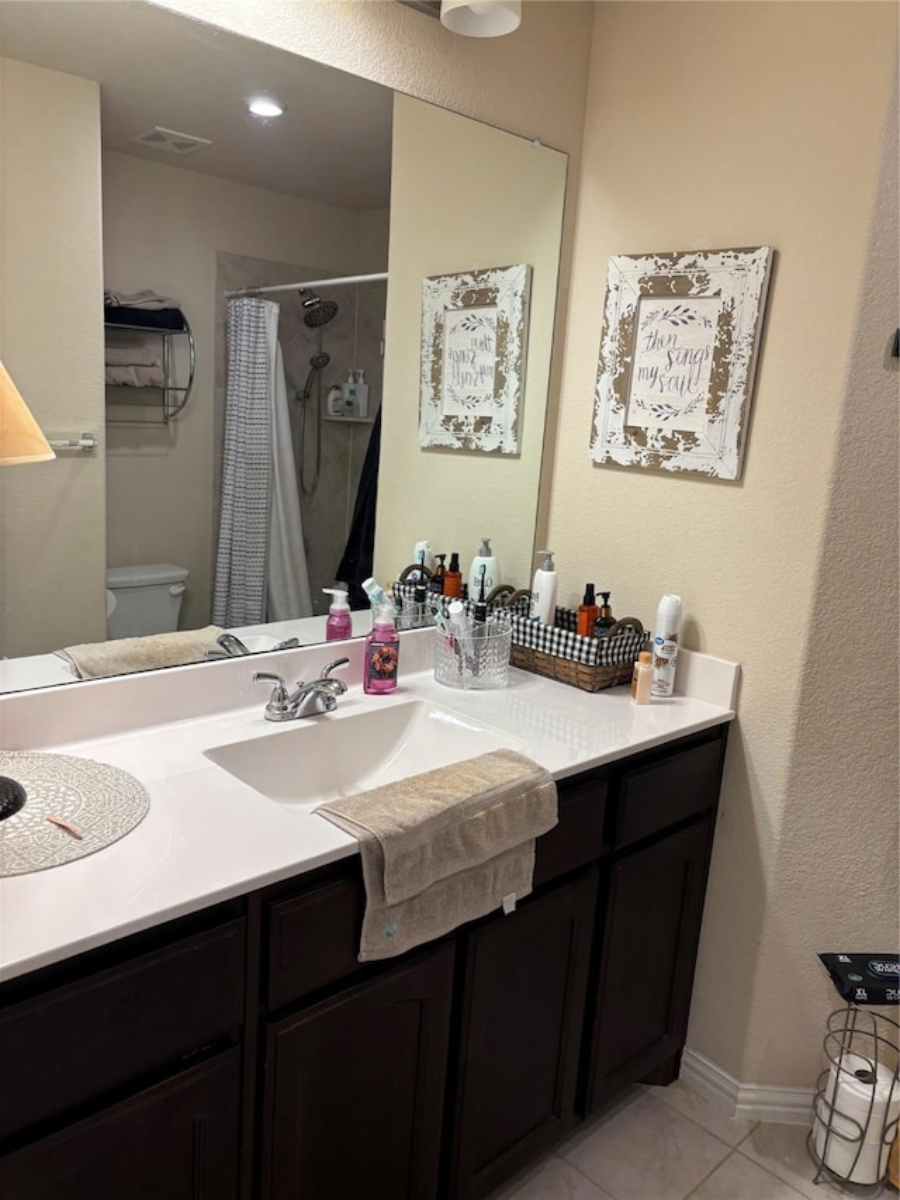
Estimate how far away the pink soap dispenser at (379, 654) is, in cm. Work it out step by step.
Edge pixels: (384, 602), (379, 695)
Real span ~ 19.1 cm
Apparent span = sqrt((384 - 379)**2 + (695 - 602)**2) = 93 px
Focal length ~ 910 px
Depth = focal length * real span / apparent span = 910 * 19.1 / 93 = 186.9 cm
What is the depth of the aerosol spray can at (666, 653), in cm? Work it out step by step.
Edge pixels: (671, 594), (659, 699)
Real span ~ 22.6 cm
Apparent span = sqrt((671 - 659)**2 + (699 - 594)**2) = 106 px
Depth = focal length * real span / apparent span = 910 * 22.6 / 106 = 194.0 cm
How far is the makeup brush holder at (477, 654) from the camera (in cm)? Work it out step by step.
Edge pixels: (433, 654), (510, 654)
Real span ~ 16.5 cm
Apparent span = 510 - 433 = 77 px
Depth = focal length * real span / apparent span = 910 * 16.5 / 77 = 195.0 cm
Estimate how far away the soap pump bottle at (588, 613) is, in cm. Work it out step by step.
Edge pixels: (588, 583), (586, 637)
Real span ~ 12.1 cm
Apparent span = sqrt((588 - 586)**2 + (637 - 583)**2) = 54 px
Depth = focal length * real span / apparent span = 910 * 12.1 / 54 = 203.9 cm
